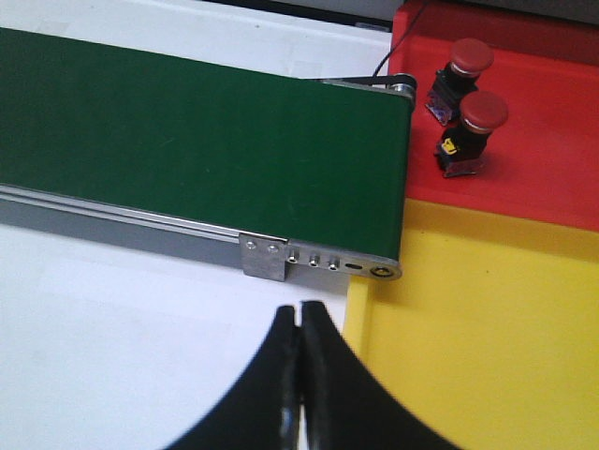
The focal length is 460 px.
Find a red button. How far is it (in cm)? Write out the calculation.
Position in the image: (471, 53)
Opposite edges: (451, 55), (492, 55)
Size in the image = 492 − 451 = 41 px
Physical size ≈ 3.5 cm
Depth = focal length × physical size ÷ size in the image = 460 × 3.5 ÷ 41 = 39.3 cm
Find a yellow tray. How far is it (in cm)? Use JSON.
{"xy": [483, 339], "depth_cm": 35.5}
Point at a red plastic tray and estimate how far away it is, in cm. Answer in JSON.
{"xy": [539, 173], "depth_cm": 43.7}
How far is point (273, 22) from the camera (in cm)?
52.5
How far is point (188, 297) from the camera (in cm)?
36.5
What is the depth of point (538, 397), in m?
0.336
